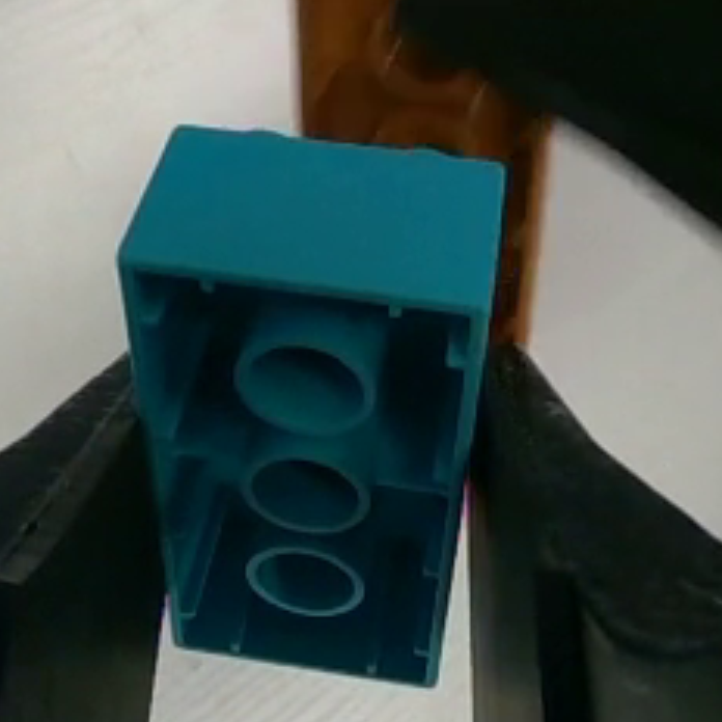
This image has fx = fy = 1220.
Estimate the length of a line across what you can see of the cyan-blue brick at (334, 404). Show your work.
Actual span ≈ 3.1 cm
Opposite edges: (134, 376), (469, 424)
Apparent span = sqrt((469 - 134)^2 + (424 - 376)^2) = 338 px
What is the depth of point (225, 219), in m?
0.106
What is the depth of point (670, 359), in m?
0.408
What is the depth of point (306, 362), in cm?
11.5
